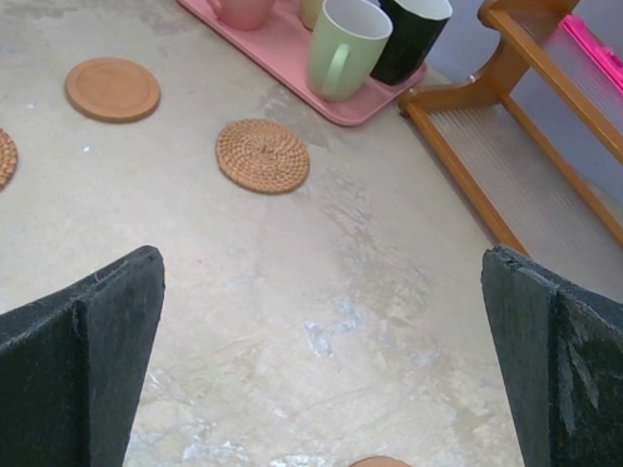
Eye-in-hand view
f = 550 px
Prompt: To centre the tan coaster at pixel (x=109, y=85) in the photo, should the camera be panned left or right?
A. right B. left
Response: B.

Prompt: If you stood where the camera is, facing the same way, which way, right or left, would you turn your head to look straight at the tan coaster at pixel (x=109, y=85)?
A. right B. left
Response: B.

